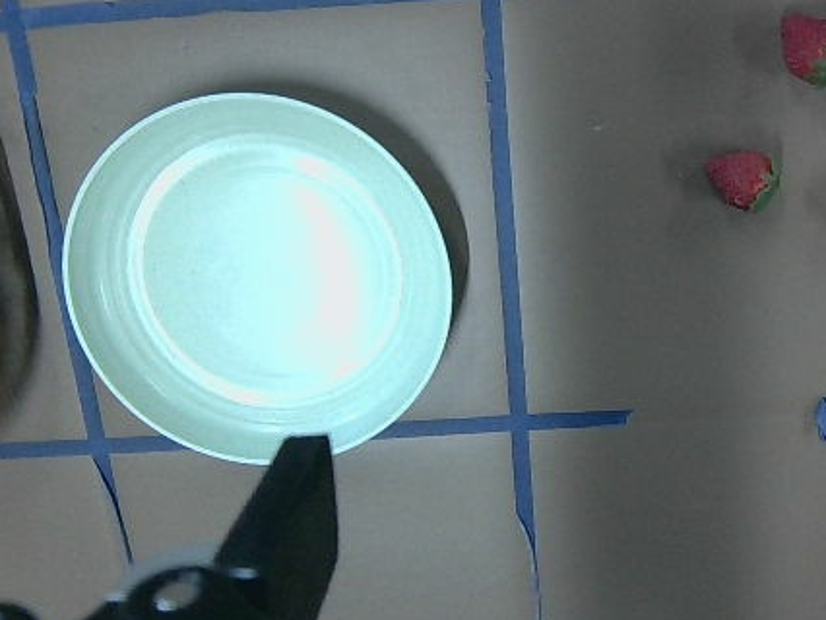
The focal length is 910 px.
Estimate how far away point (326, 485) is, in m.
0.140
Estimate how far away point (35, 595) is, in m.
0.538
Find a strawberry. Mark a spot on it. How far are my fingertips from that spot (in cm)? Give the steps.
Where the fingertips would meet: pixel (604, 458), depth: about 15.9 cm
Strawberry: pixel (819, 49), depth: about 42.4 cm
Forward = object depth - fingertip depth = 42.4 - 15.9 = 26.5 cm
Right of the fingertips: about 11.9 cm
Down from the fingertips: about -12.7 cm
Distance = sqrt(forward^2 + right^2 + down^2) = sqrt(26.5^2 + 11.9^2 + (-12.7)^2) = 31.7 cm
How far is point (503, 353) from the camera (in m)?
0.496
